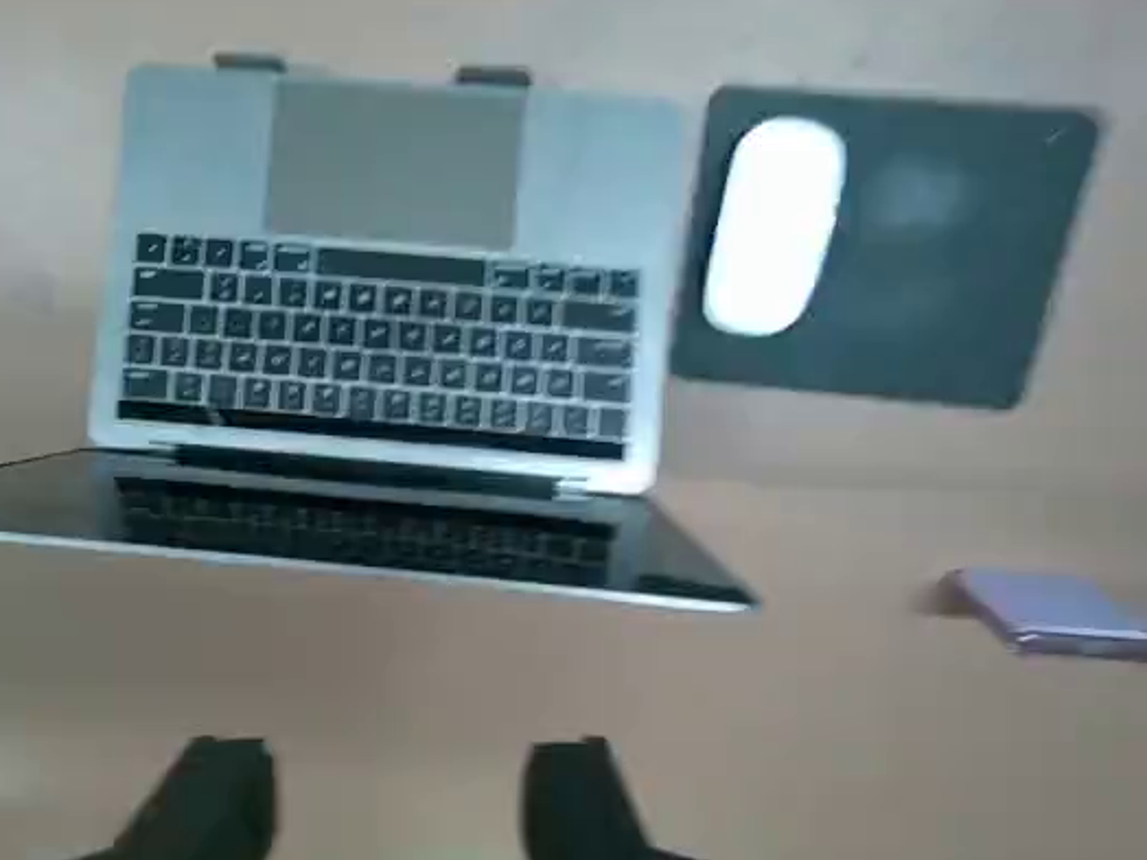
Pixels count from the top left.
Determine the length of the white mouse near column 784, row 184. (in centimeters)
11.5
